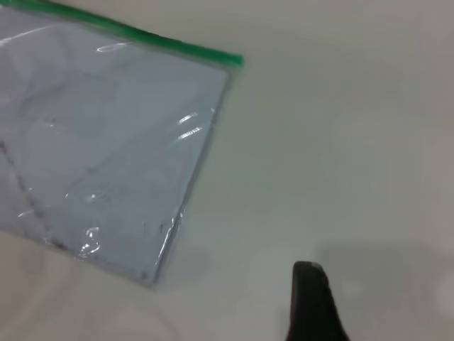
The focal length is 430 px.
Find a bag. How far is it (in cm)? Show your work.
Location: (106, 143)
Edge pixels: (59, 248), (123, 25)
Size in pixels = sqrt((123 - 59)^2 + (248 - 25)^2) = 232 px
Real size: about 23.6 cm
Distance from the camera = focal length * real size / size in pixels = 430 * 23.6 / 232 = 43.7 cm
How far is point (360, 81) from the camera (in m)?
0.409
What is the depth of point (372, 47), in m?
0.414
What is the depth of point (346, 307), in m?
0.372
